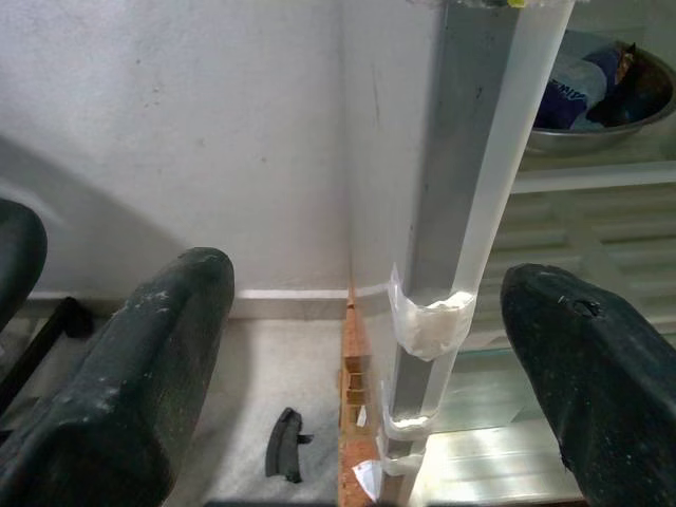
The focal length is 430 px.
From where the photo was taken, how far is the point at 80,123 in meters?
0.62

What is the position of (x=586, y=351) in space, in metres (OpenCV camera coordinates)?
(0.040, 0.015, 0.069)

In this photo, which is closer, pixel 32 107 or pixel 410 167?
pixel 410 167

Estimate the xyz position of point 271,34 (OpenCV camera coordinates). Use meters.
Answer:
(-0.083, -0.268, 0.518)

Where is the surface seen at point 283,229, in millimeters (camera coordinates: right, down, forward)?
(-100, -45, 758)

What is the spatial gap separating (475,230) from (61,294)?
3.265 feet

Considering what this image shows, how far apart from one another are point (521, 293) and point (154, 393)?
7.2 centimetres

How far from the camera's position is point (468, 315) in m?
0.18

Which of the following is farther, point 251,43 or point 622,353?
point 251,43

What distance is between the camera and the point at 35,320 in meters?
0.93

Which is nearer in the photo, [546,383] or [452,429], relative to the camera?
[546,383]

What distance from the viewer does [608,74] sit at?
274 mm

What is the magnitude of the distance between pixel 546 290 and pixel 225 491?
0.80m

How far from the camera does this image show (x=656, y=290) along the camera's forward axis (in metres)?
0.37

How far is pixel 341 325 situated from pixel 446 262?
0.78 m

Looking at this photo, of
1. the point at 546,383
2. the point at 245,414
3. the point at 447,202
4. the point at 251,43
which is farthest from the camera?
the point at 245,414

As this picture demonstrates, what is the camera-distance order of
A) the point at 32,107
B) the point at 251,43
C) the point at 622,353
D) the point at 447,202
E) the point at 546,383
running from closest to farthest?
1. the point at 622,353
2. the point at 546,383
3. the point at 447,202
4. the point at 251,43
5. the point at 32,107

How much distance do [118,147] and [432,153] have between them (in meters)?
0.65

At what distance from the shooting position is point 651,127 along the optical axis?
0.26m

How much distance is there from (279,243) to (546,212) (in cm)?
47.6

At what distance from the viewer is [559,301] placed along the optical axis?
7.7 centimetres

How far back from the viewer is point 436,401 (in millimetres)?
251

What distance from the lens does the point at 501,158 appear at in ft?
0.40
